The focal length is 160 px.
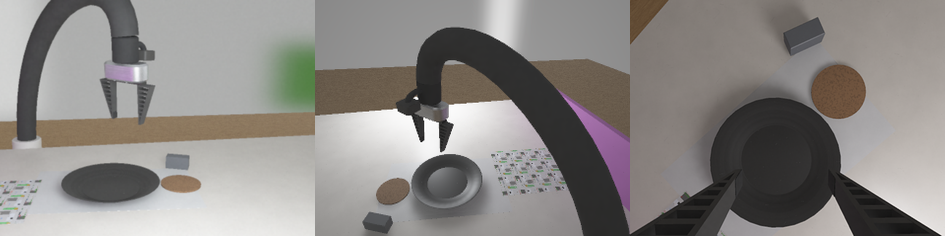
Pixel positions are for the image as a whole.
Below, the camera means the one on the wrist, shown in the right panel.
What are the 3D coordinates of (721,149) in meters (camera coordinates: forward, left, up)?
(0.284, 0.118, -0.057)

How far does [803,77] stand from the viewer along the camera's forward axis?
11.68 inches

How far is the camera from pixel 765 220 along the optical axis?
0.930ft

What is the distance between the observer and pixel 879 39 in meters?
0.293

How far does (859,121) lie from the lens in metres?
0.298

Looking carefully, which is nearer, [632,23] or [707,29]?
[707,29]

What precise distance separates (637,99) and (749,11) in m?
0.269

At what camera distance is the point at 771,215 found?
0.287 meters

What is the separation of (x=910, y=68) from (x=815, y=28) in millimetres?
194

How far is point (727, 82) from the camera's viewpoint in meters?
0.299

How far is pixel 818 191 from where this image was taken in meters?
0.286

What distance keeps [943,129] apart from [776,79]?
326 mm

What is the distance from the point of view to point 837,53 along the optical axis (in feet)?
0.968

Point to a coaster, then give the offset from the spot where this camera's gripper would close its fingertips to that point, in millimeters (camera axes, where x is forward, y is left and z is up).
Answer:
(838, 91), offset (157, -96, 99)

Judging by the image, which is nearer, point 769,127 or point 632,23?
point 769,127

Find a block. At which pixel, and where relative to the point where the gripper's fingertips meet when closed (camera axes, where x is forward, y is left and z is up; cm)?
(803,36), offset (12.6, -2.9, 18.5)

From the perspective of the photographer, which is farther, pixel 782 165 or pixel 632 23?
pixel 632 23

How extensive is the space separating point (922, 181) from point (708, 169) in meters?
0.406

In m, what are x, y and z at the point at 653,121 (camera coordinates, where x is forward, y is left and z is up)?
(0.302, 0.256, -0.007)

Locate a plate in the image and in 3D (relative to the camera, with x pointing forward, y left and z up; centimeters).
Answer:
(777, 161), at (29.7, 2.0, -8.1)
